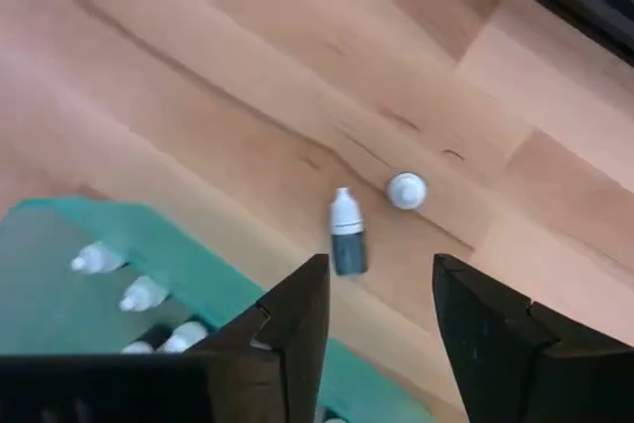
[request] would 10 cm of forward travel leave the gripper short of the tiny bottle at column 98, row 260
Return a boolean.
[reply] False
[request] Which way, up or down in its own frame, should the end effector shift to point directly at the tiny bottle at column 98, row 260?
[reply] Down.
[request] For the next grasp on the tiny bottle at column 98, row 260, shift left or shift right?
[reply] Left.
